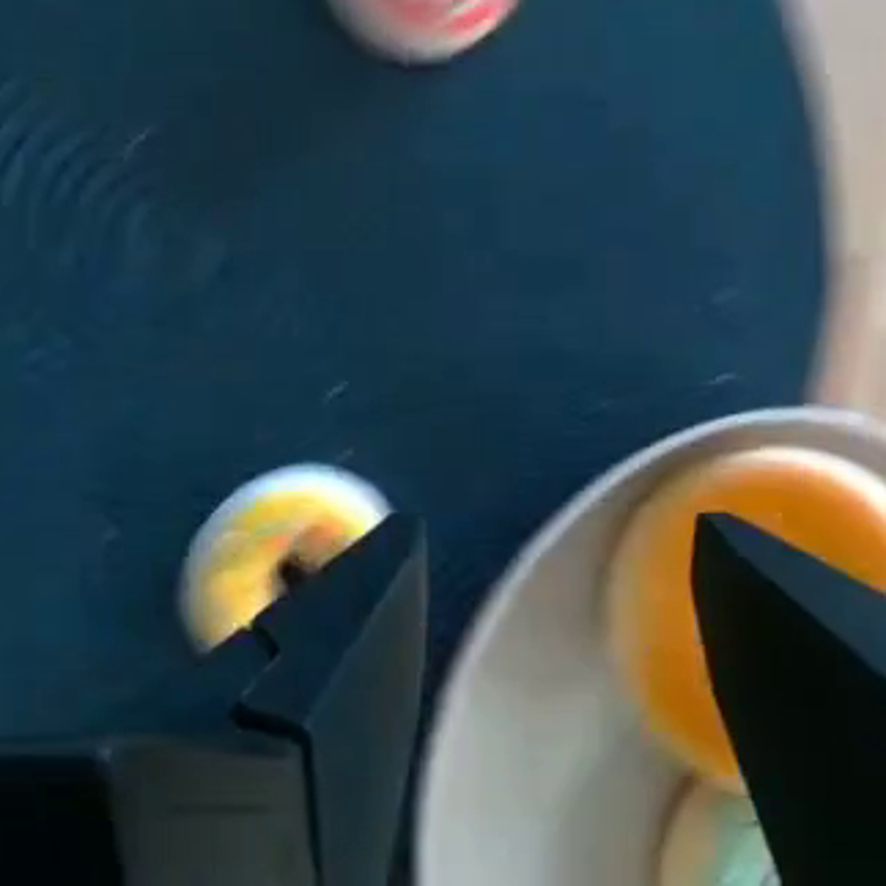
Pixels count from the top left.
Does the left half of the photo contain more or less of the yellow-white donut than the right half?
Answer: more
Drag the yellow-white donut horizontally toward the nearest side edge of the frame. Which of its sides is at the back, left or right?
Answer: right
